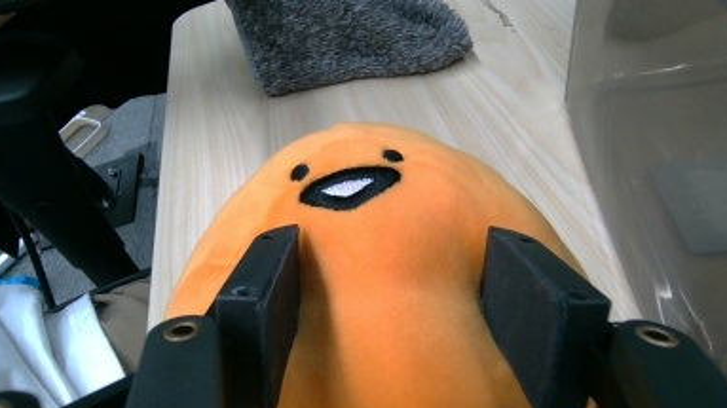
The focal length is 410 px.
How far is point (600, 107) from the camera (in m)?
0.230
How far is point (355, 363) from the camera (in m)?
0.089
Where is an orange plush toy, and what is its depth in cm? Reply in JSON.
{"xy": [399, 386], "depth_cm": 8.5}
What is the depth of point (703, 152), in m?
0.200
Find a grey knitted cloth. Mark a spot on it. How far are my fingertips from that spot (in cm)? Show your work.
Where the fingertips would meet: at (383, 251), depth ~ 11.2 cm
Grey knitted cloth: at (319, 42), depth ~ 27.5 cm
Forward = object depth - fingertip depth = 27.5 - 11.2 = 16.3 cm
Right of the fingertips ~ -3.0 cm
Down from the fingertips ~ -13.0 cm
Total distance = sqrt(forward**2 + right**2 + down**2) = sqrt(16.3**2 + (-3.0)**2 + (-13.0)**2) = 21.1 cm
